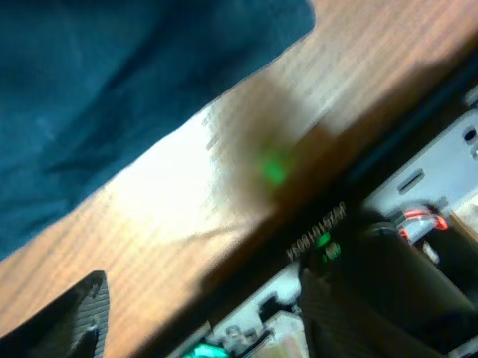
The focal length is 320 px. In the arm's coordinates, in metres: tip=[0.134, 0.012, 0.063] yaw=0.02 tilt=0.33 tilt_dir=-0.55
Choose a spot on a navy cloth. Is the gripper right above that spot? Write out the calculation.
Navy cloth: at (40, 88)
Where the gripper would land: (158, 159)
Error right in the picture ≈ -0.042 m
Error up in the picture ≈ 0.042 m
Picture right, in the arm's axes = (cos(yaw), sin(yaw)) = (cos(0.02), sin(0.02)) = (1.000, 0.020)
Picture up, in the arm's axes = (-sin(yaw), cos(yaw)) = (-0.020, 1.000)
Move = error right * picture right + error up * picture up = -0.042 * (1.000, 0.020) + 0.042 * (-0.020, 1.000) = (-0.043, 0.041) m
Goal = tip + move = (0.134, 0.012) + (-0.043, 0.041) = (0.091, 0.053) m
Distance to move = sqrt((-0.043)^2 + 0.041^2) = 0.059 m
Lined up (within 0.02 m)? 0.059 >= 0.02, so no
